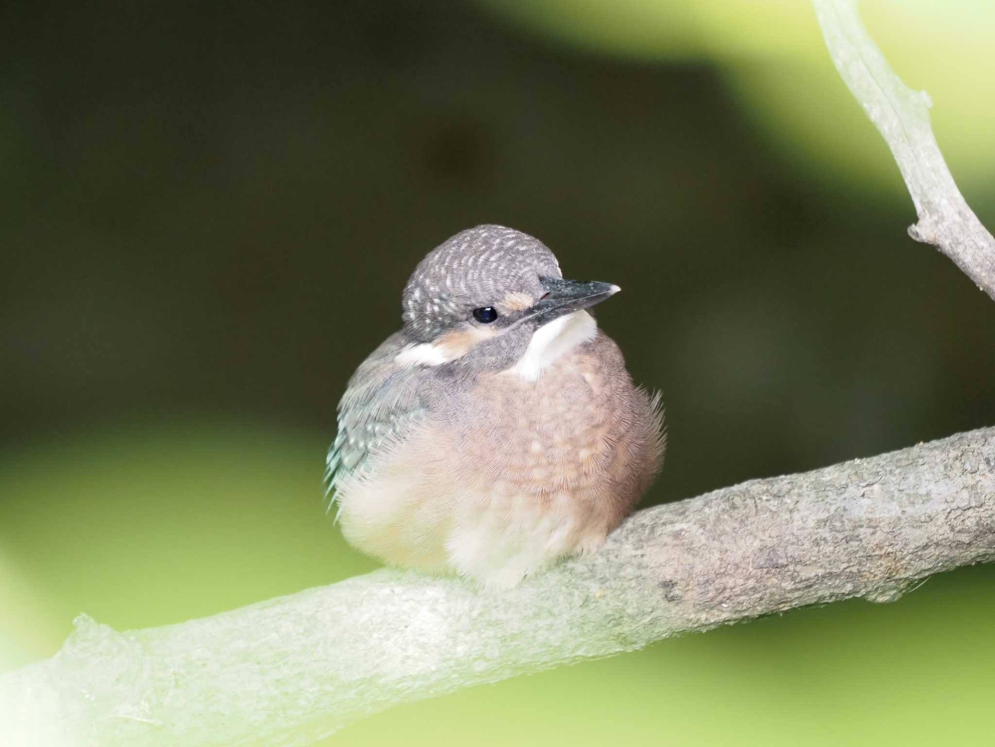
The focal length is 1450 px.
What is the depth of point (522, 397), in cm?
31.9
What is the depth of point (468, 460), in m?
0.317
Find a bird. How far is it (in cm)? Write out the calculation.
Position in the image: (492, 419)
Endpoints: (439, 572), (549, 249)
Span in the image = √((549 - 439)² + (572 - 249)²) = 341 px
Physical span ≈ 7.5 cm
Distance from the camera = focal length · physical span / span in the image = 1450 · 7.5 / 341 = 31.9 cm
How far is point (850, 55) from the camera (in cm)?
28.6
